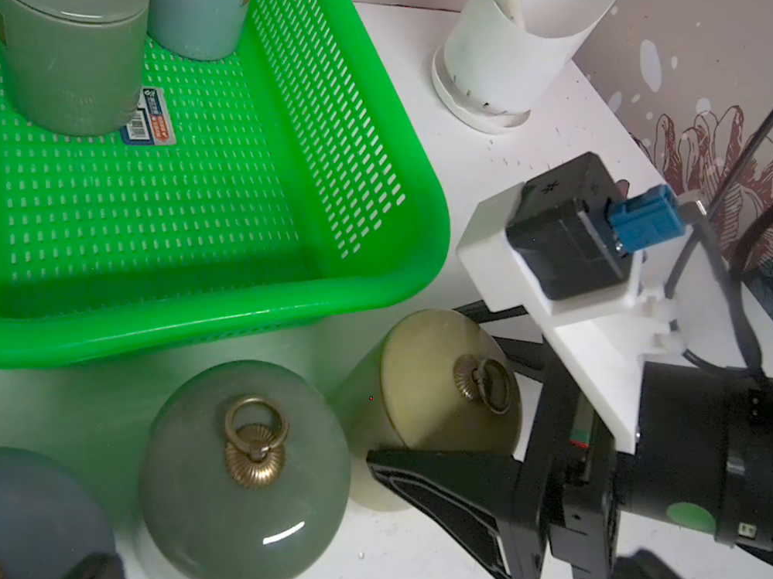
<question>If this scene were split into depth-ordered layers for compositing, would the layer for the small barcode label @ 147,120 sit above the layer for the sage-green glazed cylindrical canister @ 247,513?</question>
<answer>no</answer>
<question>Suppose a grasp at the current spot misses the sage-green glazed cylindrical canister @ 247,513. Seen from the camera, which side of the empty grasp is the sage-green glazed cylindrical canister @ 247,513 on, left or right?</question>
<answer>left</answer>
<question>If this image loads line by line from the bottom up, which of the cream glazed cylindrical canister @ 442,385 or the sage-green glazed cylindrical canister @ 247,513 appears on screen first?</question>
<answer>the sage-green glazed cylindrical canister</answer>
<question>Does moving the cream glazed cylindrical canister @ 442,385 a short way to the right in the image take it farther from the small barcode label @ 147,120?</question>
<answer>yes</answer>
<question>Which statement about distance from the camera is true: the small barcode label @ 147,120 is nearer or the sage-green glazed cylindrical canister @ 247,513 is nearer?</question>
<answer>the sage-green glazed cylindrical canister is nearer</answer>
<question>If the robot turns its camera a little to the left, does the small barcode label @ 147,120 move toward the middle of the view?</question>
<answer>yes</answer>
